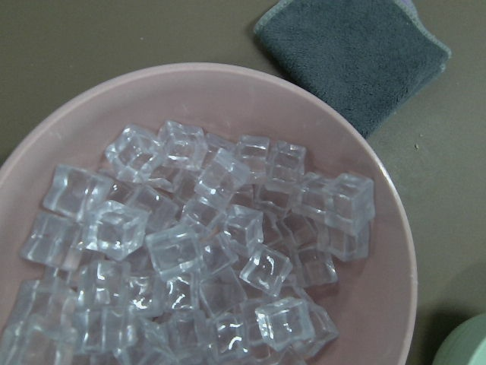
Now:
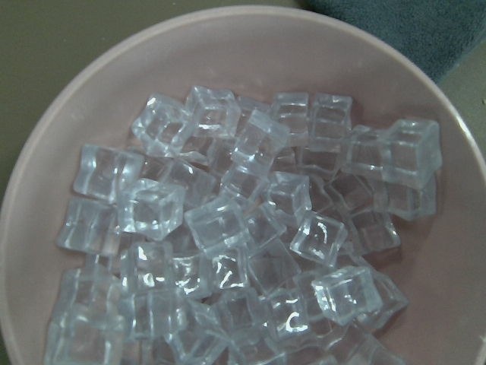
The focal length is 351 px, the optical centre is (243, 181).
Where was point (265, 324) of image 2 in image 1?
[209, 345]
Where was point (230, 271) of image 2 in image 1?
[182, 294]
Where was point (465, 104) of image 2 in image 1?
[399, 147]
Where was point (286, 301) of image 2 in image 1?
[231, 325]
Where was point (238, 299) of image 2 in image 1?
[186, 321]
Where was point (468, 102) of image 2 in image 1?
[403, 145]
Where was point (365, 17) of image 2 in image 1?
[316, 66]
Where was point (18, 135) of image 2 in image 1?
out of view
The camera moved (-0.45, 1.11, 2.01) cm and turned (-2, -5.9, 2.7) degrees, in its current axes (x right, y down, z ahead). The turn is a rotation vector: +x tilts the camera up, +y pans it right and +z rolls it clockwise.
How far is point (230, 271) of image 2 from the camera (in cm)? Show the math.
Match in image 1: (182, 294)
Lens distortion: small
With the camera's turn undone = (182, 294) rotated by (2, 5.9, -2.7) degrees = (224, 281)
Shift in y = 281 - 271 = 10 px
Pixels from centre = 281 - 181 = 100 px
Depth = (focal length × move down - pixels from centre × move ahead) / shift = (351 × 1.11 - 100 × 2.01) / 10 = (389.61 - 201) / 10 = 188.61 / 10 = 18.9 cm
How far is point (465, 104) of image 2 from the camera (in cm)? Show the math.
Match in image 1: (399, 147)
Lens distortion: small
With the camera's turn undone = (399, 147) rotated by (2, 5.9, -2.7) degrees = (443, 124)
Shift in x = 443 - 465 = -22 px
Pixels from centre = 443 - 243 = 200 px
Depth = (focal length × move right - pixels from centre × move ahead) / shift = (351 × (-0.45) - 200 × 2.01) / (-22) = (-157.95 - 402) / (-22) = -559.95 / (-22) = 25.5 cm
